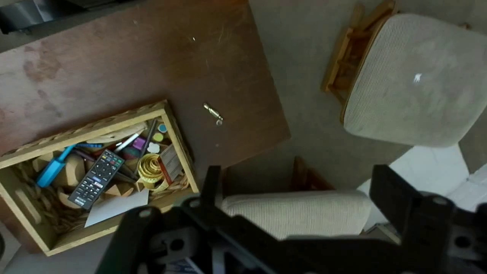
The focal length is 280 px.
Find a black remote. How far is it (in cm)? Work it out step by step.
Position in the image: (95, 178)
Edge pixels: (78, 205), (116, 154)
Apparent size = √((116 - 78)² + (205 - 154)²) = 64 px
True size ≈ 13.6 cm
Depth = focal length · true size / apparent size = 280 · 13.6 / 64 = 59.5 cm
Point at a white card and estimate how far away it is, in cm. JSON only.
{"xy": [116, 207], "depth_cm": 59.5}
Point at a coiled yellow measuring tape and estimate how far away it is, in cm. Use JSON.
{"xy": [149, 167], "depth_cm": 61.7}
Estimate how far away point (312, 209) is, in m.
0.85
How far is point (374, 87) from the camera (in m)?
0.91
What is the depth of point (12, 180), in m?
0.51
